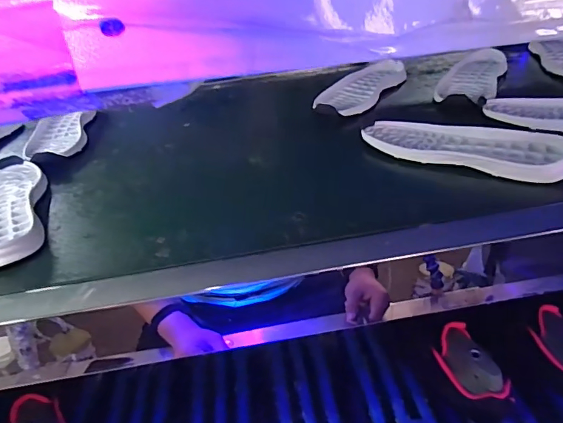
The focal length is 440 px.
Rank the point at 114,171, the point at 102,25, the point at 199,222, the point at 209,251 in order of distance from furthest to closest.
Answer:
the point at 114,171 > the point at 199,222 > the point at 209,251 > the point at 102,25

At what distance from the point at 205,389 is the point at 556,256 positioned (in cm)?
83.8

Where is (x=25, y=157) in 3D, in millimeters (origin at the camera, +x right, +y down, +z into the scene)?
(-418, -88, 721)

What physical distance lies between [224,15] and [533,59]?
3.326 feet

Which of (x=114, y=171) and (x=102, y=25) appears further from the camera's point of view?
(x=114, y=171)

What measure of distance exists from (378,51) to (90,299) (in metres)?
0.383

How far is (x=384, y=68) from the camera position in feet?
3.098

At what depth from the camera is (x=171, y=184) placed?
62.2 cm

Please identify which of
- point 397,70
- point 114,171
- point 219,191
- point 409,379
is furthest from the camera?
point 397,70

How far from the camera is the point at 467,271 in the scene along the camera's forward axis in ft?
3.674

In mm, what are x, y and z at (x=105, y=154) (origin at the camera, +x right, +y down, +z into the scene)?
(-298, -96, 751)

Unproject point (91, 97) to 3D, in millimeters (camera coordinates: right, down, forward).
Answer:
(-59, -35, 137)

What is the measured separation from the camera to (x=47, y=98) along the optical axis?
0.449 ft

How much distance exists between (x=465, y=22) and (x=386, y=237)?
349 mm

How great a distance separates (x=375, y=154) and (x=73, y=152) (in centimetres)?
50.6

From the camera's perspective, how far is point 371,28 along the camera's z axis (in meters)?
0.133

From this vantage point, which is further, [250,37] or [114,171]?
[114,171]

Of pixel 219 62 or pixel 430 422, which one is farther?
pixel 430 422

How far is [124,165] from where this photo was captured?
696mm

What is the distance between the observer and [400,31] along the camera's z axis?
0.134 meters

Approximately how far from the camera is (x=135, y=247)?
0.501 metres

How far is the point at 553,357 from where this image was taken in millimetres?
680

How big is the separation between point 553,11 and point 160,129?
31.08 inches
